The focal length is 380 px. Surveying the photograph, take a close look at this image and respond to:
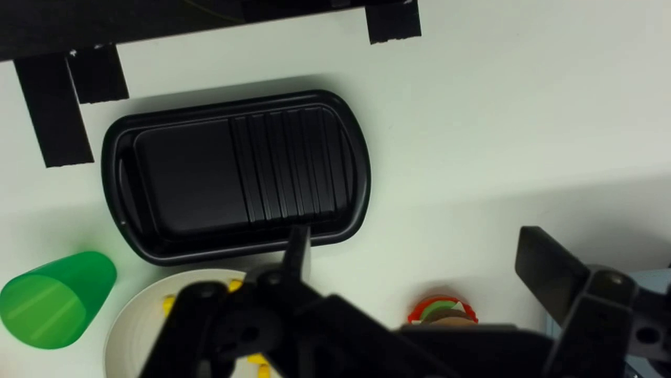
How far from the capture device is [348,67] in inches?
14.84

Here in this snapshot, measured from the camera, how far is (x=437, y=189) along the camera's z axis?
1.344ft

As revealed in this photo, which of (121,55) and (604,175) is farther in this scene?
(604,175)

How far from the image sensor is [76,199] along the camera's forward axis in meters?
0.403

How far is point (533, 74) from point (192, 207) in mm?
374

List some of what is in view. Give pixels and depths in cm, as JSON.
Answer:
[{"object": "black ribbed tray", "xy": [189, 178], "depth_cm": 39.9}]

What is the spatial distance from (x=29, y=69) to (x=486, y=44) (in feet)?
1.453

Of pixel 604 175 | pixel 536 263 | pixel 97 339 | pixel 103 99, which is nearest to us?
pixel 536 263

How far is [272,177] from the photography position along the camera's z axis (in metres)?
0.399

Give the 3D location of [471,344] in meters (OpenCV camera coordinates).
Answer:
(0.032, 0.036, 0.091)

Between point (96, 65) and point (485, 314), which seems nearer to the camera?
point (96, 65)

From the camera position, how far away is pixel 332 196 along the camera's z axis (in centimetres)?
40.5

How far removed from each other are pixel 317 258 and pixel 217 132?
171 millimetres

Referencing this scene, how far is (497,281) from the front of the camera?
1.438 feet

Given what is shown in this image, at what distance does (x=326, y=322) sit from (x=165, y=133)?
0.353 meters

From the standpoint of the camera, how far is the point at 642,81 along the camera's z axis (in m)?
0.385

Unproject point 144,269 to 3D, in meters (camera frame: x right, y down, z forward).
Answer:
(-0.213, 0.087, 0.425)

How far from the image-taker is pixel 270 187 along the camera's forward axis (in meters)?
0.402
